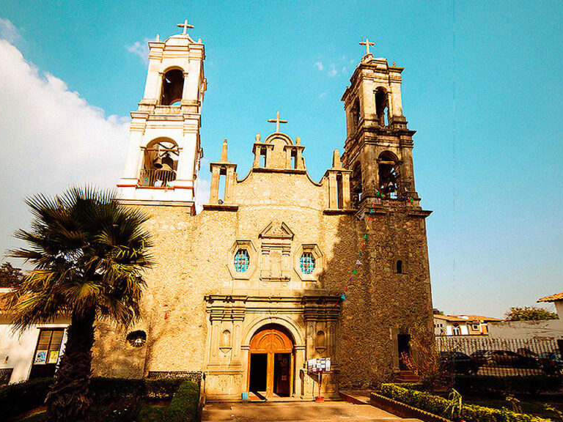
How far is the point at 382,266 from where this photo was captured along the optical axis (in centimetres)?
1602

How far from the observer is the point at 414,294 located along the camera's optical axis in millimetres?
15803

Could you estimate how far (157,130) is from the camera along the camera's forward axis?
56.2 feet

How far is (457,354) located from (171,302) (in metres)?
18.6

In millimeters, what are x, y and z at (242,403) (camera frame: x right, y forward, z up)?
(-1584, 12629, -7671)

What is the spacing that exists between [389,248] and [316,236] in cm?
377

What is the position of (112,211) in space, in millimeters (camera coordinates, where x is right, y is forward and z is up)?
(-5042, 9233, -12)

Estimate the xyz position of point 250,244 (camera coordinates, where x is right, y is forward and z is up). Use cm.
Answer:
(-154, 1539, -162)

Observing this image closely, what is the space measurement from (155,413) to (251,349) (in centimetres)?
518

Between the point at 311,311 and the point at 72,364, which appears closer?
the point at 72,364

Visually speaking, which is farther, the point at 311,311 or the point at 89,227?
the point at 311,311

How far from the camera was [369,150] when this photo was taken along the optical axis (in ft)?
59.6

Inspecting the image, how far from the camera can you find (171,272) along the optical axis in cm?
1436

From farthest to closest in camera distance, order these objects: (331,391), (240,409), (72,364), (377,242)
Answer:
(377,242) > (331,391) > (240,409) > (72,364)

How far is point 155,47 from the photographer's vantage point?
18722 mm

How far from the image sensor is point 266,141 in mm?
17401

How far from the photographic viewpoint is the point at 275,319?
1451cm

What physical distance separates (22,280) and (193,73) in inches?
567

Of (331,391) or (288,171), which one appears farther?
(288,171)

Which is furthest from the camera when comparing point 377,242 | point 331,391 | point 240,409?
point 377,242

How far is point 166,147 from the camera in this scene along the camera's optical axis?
18.0 meters

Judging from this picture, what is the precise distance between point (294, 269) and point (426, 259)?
677 cm

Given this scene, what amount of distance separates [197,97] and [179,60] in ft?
8.90
